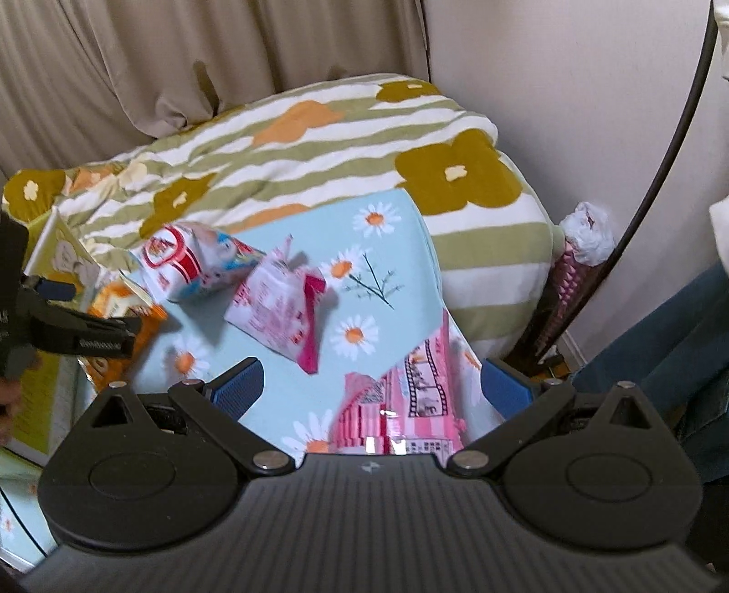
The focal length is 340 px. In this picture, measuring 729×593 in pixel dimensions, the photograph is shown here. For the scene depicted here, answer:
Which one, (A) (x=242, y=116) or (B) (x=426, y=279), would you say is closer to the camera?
(B) (x=426, y=279)

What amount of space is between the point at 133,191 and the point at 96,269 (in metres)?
0.662

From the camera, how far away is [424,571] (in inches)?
1.29

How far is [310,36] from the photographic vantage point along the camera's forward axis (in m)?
1.061

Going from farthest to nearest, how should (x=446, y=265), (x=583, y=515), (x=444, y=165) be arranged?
(x=444, y=165) > (x=446, y=265) > (x=583, y=515)

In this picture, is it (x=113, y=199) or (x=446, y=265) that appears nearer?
(x=446, y=265)

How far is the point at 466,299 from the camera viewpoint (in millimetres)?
564

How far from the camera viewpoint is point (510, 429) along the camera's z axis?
6.5 cm

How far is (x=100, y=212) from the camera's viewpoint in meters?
0.821

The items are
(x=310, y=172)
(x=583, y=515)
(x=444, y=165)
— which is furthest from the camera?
(x=310, y=172)

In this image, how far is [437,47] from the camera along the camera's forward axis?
42.44 inches

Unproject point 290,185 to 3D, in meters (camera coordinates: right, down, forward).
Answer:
(-0.180, -0.222, 0.738)

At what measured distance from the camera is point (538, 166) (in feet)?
2.707

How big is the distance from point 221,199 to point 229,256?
1.630 feet

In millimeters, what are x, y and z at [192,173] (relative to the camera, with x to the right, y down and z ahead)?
(-502, -314, 838)

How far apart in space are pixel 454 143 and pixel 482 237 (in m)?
0.277

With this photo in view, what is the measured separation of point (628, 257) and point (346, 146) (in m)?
0.720

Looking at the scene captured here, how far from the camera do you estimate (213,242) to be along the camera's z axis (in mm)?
280

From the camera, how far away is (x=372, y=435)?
0.159 metres

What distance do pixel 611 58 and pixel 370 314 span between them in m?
0.680

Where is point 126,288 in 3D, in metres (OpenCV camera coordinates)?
(-0.247, 0.006, 0.282)

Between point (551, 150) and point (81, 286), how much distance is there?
1006mm
